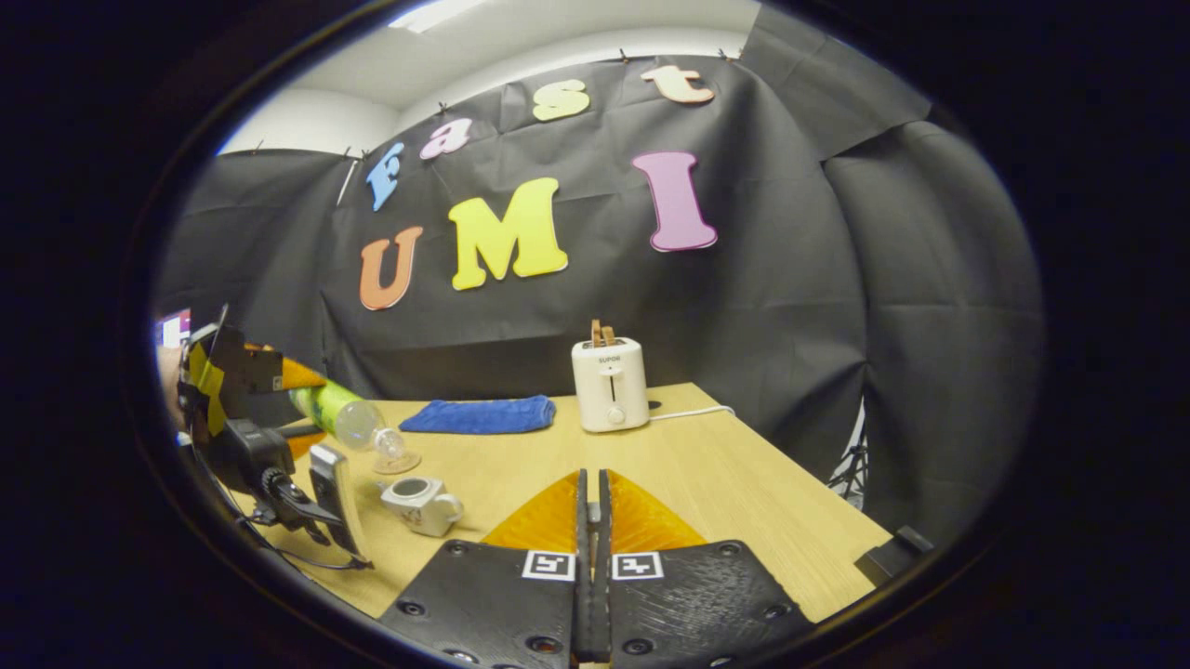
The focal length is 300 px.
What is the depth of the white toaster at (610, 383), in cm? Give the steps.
Physical span ~ 12.1 cm
Opposite edges: (576, 388), (644, 380)
Span in the image = sqrt((644 - 576)**2 + (388 - 380)**2) = 68 px
Depth = focal length * physical span / span in the image = 300 * 12.1 / 68 = 53.4 cm
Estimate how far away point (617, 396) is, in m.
0.502
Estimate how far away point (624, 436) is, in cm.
48.8
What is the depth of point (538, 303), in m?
0.753
